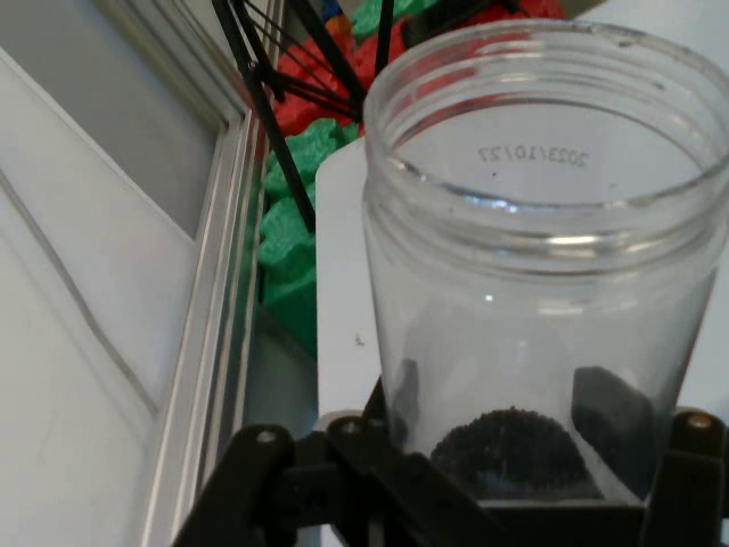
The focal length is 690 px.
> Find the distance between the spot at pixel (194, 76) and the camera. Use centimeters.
The camera is 98 cm from the spot at pixel (194, 76).
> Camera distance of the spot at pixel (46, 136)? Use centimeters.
Looks like 69 cm.
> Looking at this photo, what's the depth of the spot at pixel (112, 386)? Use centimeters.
63 cm, roughly.
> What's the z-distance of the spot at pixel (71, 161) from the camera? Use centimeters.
Depth: 71 cm.
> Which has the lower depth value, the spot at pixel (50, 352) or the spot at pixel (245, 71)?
It looks like the spot at pixel (50, 352) is nearer.
